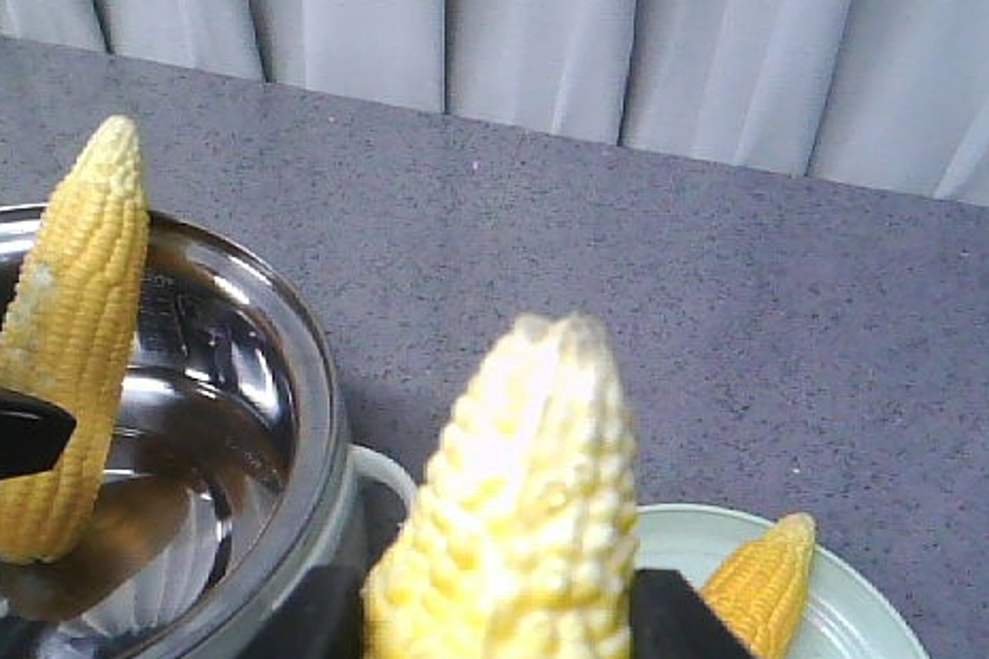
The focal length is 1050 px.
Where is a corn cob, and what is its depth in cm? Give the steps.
Pixel: (64, 341)
Edges: (12, 559), (122, 117)
Span in pixels = sqrt((122 - 12)^2 + (559 - 117)^2) = 455 px
Actual span: about 18.4 cm
Distance = focal length * actual span / span in pixels = 1050 * 18.4 / 455 = 42.5 cm
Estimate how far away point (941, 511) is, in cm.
54.6
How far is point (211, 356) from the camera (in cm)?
47.9
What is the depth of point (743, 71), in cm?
68.8
